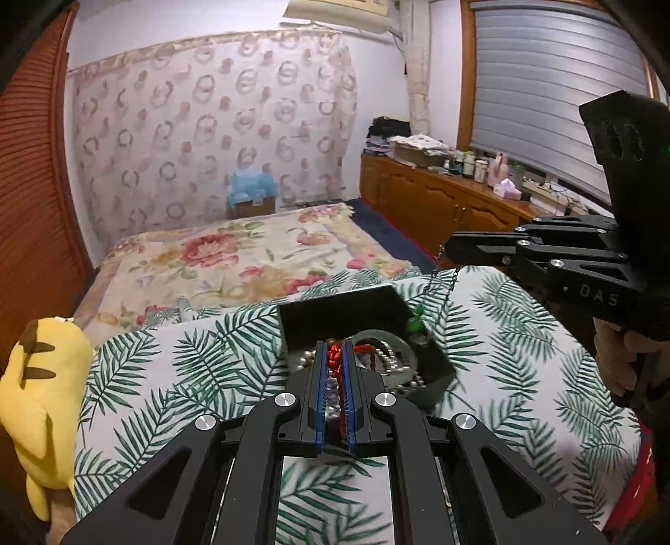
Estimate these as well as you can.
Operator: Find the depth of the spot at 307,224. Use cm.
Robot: About 124.6 centimetres from the camera.
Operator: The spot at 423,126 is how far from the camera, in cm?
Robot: The depth is 174.7 centimetres.
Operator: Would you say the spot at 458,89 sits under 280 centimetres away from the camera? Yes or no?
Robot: Yes
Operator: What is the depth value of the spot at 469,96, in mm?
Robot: I'd estimate 1346 millimetres.
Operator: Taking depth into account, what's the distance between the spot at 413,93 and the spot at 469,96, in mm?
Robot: About 481 millimetres apart.
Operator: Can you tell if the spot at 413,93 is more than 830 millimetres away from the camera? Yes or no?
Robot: Yes
